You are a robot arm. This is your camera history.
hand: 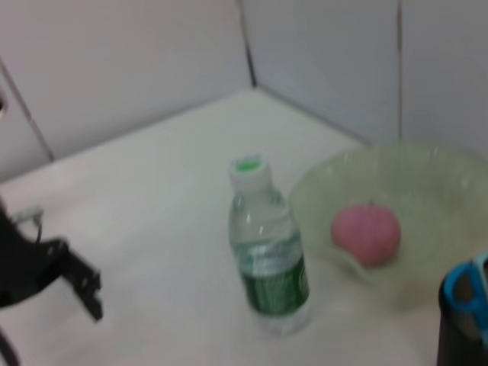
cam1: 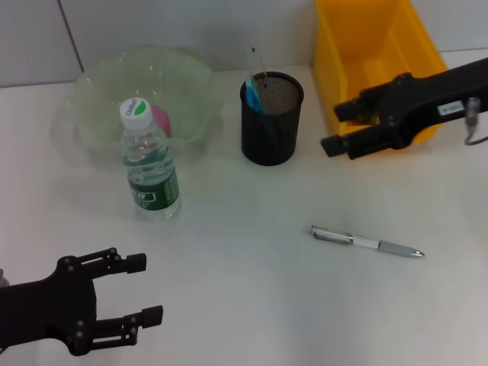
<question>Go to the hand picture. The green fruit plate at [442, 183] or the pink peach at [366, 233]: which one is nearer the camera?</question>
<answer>pink peach</answer>
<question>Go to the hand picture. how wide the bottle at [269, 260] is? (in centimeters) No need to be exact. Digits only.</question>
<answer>6</answer>
